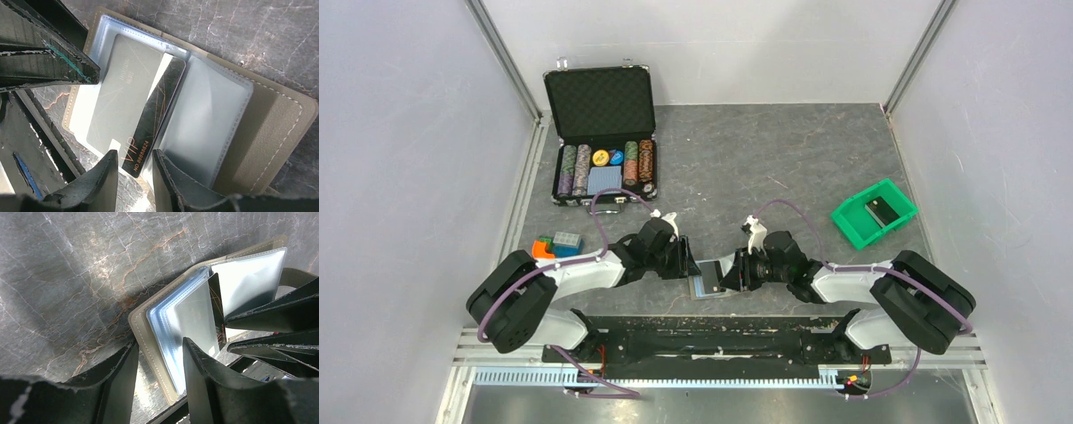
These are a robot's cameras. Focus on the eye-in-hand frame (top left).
tool tip to the black credit card at pixel [152, 133]: 1.9 cm
